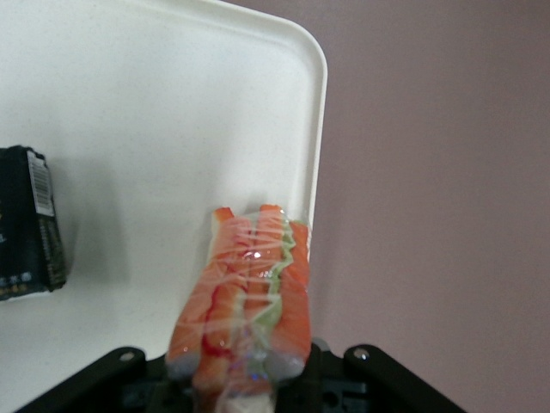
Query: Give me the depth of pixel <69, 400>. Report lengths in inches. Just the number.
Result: 3.4
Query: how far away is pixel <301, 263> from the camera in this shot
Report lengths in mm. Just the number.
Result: 128
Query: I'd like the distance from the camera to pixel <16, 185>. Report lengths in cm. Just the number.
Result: 15.7
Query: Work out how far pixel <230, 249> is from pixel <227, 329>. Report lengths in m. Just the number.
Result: 0.038
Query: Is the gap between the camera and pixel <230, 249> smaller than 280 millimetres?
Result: yes
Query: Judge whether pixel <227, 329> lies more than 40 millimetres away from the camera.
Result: yes
